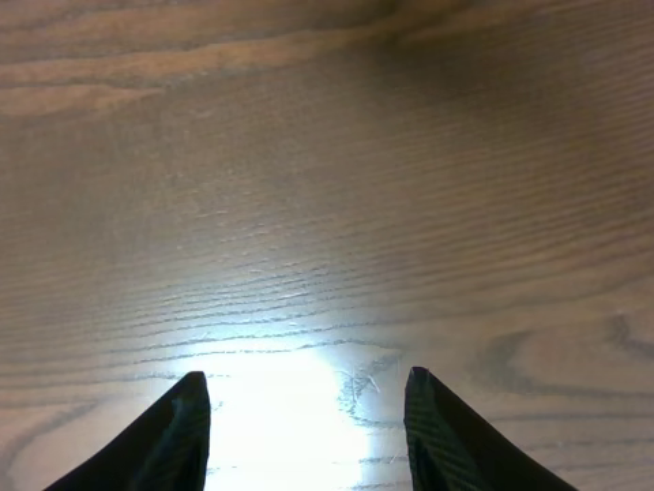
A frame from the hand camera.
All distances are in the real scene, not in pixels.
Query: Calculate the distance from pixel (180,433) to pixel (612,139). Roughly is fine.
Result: approx. 28 cm
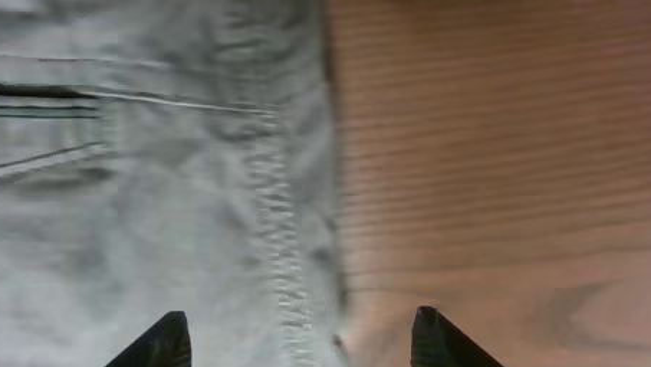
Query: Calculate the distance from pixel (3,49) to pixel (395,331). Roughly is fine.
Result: approx. 20 cm
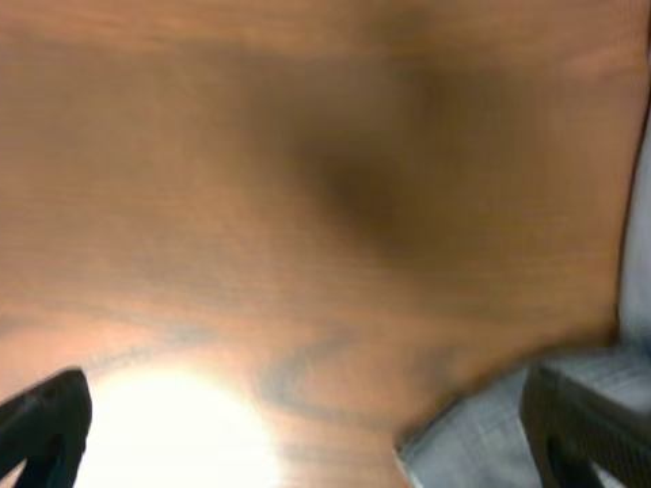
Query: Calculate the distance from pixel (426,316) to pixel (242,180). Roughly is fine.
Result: approx. 14 cm
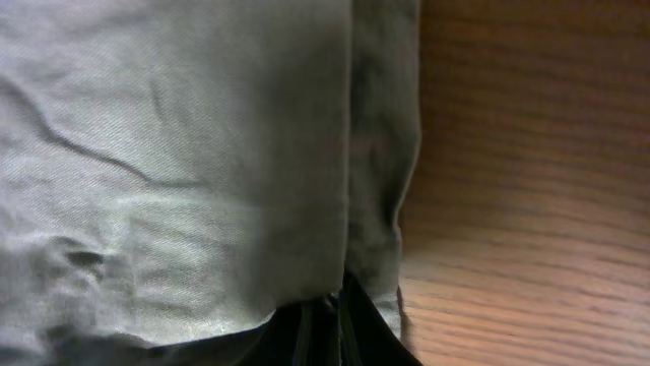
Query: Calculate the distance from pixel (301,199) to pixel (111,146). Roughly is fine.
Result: approx. 5 cm
